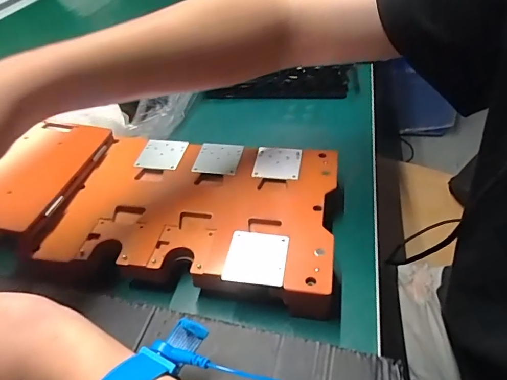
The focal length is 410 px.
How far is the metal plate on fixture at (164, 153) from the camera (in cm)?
42.2
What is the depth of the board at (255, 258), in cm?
31.2
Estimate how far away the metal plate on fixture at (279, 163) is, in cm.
40.3
